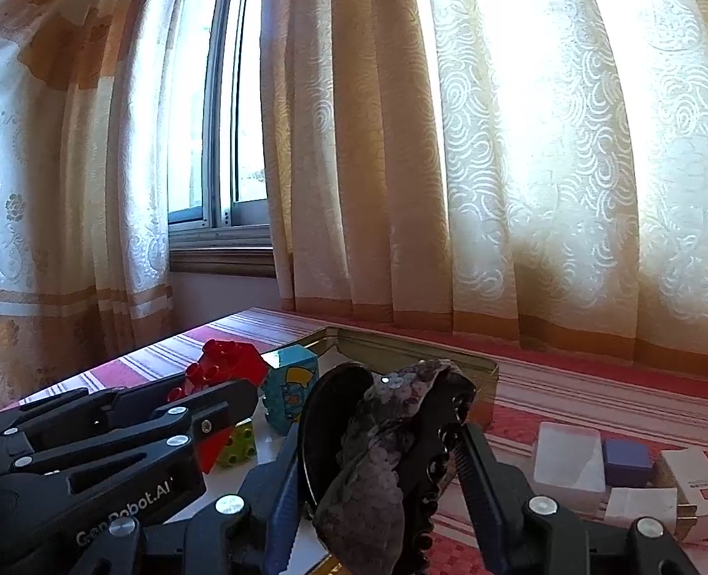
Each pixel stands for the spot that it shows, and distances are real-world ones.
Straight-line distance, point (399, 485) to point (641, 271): 44.3 cm.
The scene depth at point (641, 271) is 36.3 cm.
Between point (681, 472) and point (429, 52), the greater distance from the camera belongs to point (429, 52).
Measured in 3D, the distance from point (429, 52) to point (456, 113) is 11.0 cm.
